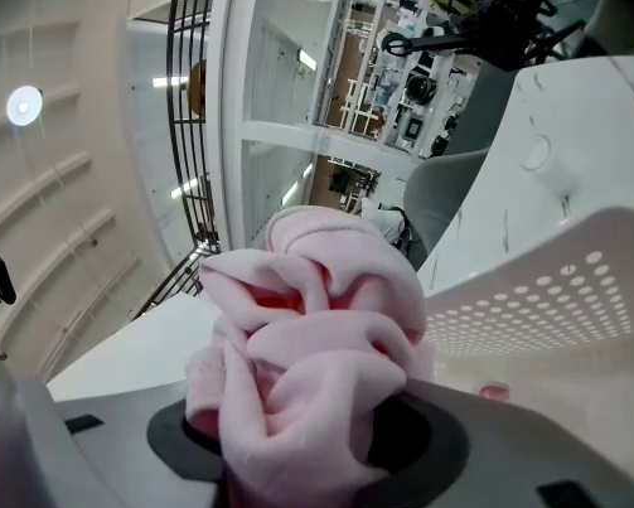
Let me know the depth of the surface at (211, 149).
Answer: 220 cm.
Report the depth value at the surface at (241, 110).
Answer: 192 cm.
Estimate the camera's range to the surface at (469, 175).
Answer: 57 cm.
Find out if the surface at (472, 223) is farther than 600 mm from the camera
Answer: Nope.
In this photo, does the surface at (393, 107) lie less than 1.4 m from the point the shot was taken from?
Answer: Nope.
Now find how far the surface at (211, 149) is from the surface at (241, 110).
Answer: 66 cm.
